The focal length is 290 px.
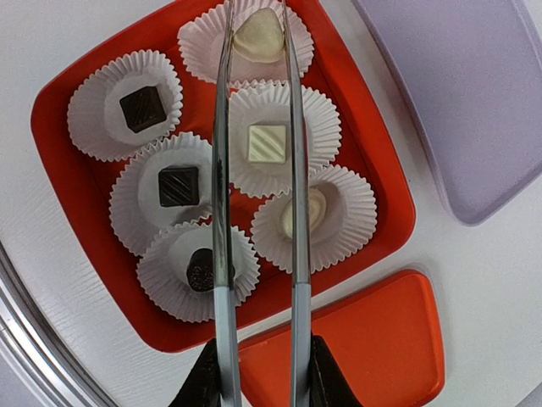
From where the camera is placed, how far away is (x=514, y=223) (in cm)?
22.3

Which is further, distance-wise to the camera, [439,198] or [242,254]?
[439,198]

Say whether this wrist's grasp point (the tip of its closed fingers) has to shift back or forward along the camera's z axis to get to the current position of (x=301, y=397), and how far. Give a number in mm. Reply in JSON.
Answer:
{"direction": "back", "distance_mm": 23}

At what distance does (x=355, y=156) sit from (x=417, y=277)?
0.12 metres

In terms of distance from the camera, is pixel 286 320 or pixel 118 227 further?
pixel 286 320

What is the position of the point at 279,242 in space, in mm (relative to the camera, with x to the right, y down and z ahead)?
(10, 26, 195)

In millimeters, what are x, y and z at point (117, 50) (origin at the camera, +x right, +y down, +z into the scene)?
(-90, -94, 145)

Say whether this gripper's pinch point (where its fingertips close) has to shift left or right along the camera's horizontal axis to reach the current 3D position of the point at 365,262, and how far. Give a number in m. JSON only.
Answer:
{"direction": "right", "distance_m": 0.060}

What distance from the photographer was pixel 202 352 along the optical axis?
3.21 inches

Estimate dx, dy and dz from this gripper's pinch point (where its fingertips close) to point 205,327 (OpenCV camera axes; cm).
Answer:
(-3.8, 2.9, 8.3)

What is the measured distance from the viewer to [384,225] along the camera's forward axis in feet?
0.61

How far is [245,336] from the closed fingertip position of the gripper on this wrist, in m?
0.14

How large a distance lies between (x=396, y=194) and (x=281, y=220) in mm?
78

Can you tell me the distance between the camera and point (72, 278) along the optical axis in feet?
0.68

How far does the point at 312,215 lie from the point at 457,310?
0.633 feet

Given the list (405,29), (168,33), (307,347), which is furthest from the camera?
(405,29)

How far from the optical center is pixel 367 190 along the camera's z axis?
18.3 cm

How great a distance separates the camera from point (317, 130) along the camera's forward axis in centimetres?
17.7

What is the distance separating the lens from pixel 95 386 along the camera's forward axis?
0.732ft

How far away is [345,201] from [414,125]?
84 millimetres

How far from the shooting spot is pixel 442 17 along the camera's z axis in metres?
0.19

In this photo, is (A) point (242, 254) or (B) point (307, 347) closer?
(B) point (307, 347)

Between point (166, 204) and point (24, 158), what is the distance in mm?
146

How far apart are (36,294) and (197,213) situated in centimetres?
18.7

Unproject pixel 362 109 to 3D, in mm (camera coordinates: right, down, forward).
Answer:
(58, -56, 160)

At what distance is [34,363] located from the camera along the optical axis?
0.21 meters

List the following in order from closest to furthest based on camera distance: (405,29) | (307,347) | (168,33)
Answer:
1. (307,347)
2. (168,33)
3. (405,29)
